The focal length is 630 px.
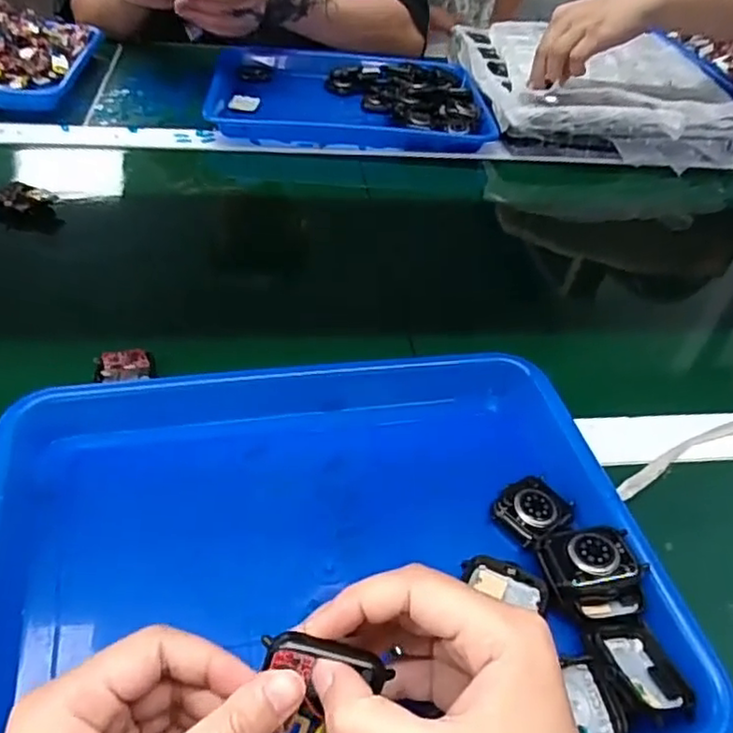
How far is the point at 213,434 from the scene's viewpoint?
14.91 inches

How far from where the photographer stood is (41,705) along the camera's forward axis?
7.63 inches

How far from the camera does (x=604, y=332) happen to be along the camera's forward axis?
2009mm

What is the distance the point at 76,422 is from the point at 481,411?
9.56 inches

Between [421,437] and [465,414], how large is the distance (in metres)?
0.035

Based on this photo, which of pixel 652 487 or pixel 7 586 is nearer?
pixel 7 586

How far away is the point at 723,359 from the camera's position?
99.6 cm

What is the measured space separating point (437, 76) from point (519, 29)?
19.5 centimetres

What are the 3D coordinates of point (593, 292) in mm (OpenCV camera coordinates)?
(712, -233, 1979)

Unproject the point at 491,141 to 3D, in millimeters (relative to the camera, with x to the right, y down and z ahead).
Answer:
(144, -259, 726)

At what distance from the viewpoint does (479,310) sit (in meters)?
2.176

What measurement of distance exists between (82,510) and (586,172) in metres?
0.667

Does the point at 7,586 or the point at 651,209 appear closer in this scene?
the point at 7,586

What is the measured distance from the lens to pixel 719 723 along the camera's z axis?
0.273 m

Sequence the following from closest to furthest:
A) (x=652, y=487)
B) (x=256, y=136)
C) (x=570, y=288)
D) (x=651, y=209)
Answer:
(x=652, y=487) → (x=256, y=136) → (x=651, y=209) → (x=570, y=288)

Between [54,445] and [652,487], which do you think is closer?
[54,445]

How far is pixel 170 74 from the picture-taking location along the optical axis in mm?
853

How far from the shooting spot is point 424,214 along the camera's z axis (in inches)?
80.52

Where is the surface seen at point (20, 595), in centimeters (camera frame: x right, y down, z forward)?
(-15.9, 10.5, 29.0)

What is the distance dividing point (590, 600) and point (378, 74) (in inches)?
28.93

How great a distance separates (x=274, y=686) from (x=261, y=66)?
81.3cm

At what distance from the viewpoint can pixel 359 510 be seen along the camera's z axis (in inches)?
13.96

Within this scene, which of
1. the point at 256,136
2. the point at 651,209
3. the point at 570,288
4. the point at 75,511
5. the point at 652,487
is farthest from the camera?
the point at 570,288
